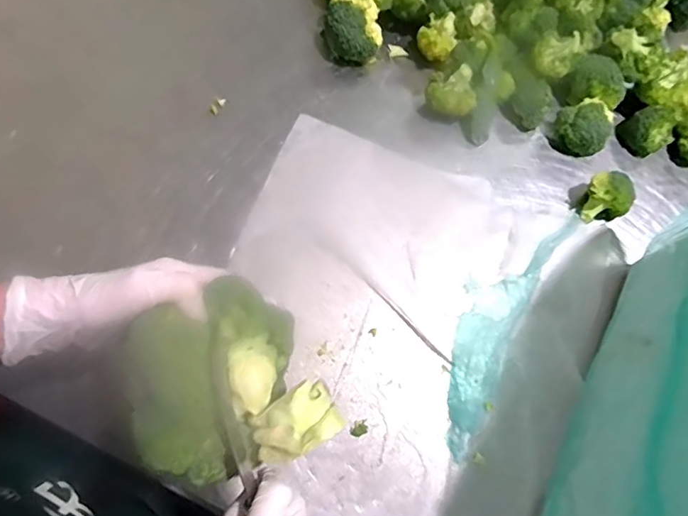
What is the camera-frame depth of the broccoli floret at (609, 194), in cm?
55.3
